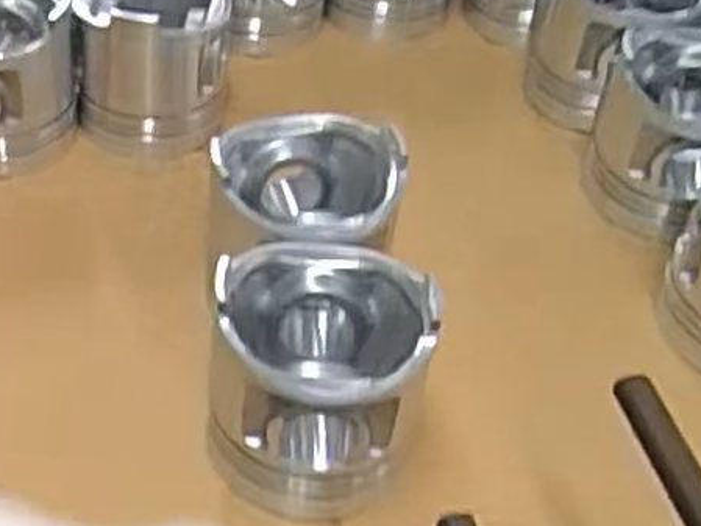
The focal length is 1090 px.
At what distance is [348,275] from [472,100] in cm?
27.7

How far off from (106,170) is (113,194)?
0.059 feet

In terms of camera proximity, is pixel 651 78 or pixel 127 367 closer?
pixel 127 367

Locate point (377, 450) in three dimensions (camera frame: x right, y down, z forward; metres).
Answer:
(0.008, 0.072, 0.430)

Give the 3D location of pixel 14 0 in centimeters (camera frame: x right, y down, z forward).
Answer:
(-18.2, -14.3, 56.9)

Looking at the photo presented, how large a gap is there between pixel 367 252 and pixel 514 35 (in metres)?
0.315

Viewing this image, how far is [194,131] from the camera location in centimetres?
60.3

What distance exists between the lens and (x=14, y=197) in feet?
1.868

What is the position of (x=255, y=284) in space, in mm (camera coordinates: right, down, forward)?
(-40, 9, 451)

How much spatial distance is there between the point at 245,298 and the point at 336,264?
40mm

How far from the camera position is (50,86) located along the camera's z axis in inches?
21.94

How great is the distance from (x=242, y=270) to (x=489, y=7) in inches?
13.95

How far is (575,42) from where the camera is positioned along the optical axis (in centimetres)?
64.1

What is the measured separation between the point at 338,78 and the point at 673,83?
0.635ft

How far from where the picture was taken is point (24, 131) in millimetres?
556

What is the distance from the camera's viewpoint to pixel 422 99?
69.9 centimetres

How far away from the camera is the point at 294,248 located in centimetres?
45.2

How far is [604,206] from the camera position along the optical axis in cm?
62.0

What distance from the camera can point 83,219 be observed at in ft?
1.869
